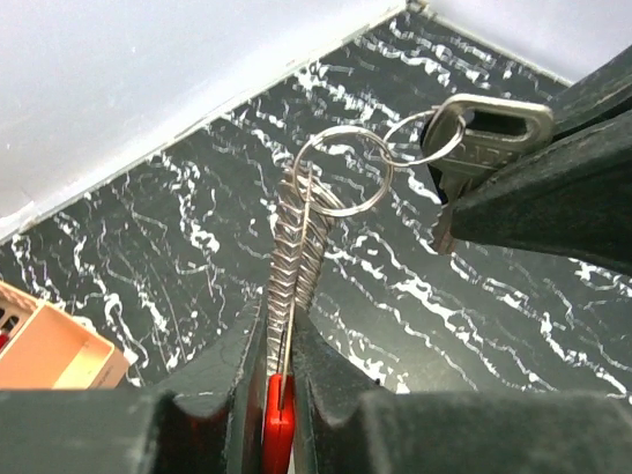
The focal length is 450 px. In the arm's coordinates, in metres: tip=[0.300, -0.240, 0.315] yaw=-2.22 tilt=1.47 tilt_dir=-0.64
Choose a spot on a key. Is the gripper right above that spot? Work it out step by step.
Key: pixel (492, 136)
Spot straight below the gripper: (276, 312)
Offset right in the image ~ 0.053 m
Offset up in the image ~ 0.006 m
Image right, in the arm's axes = (cos(yaw), sin(yaw)) = (cos(-2.22), sin(-2.22)) = (-0.605, -0.797)
Image up, in the arm's axes = (-sin(yaw), cos(yaw)) = (0.797, -0.605)
Move = offset right * image right + offset up * image up = 0.053 * (-0.605, -0.797) + 0.006 * (0.797, -0.605) = (-0.027, -0.046) m
Target = tip + move = (0.300, -0.240) + (-0.027, -0.046) = (0.273, -0.286) m
Distance to move = sqrt((-0.027)**2 + (-0.046)**2) = 0.053 m
Lined up (within 0.02 m)? 0.053 >= 0.02, so no
